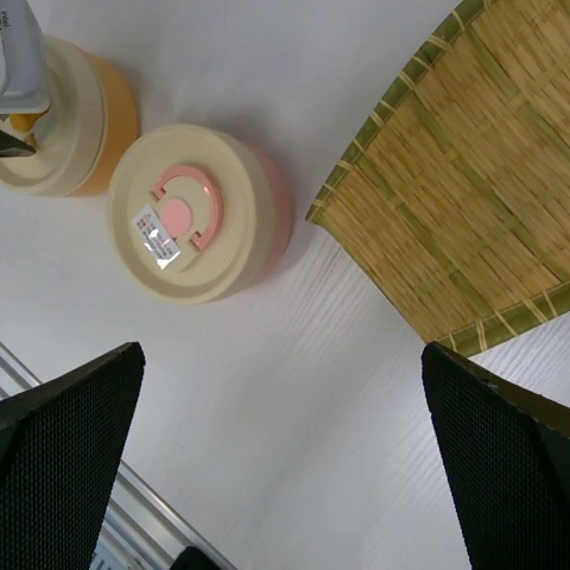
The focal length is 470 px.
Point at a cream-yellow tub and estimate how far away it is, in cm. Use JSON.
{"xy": [90, 119], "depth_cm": 31.8}
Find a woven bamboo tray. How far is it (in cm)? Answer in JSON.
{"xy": [529, 166], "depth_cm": 26.9}
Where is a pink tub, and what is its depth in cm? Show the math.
Location: (202, 214)
Edges: (159, 127), (232, 292)
Size in the image = √((232 − 159)² + (292 − 127)²) = 180 px
Actual size ≈ 11.4 cm
Distance from the camera = focal length × actual size ÷ size in the image = 470 × 11.4 ÷ 180 = 29.8 cm
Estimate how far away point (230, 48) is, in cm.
33.5
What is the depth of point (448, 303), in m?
0.279
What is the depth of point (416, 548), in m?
0.333
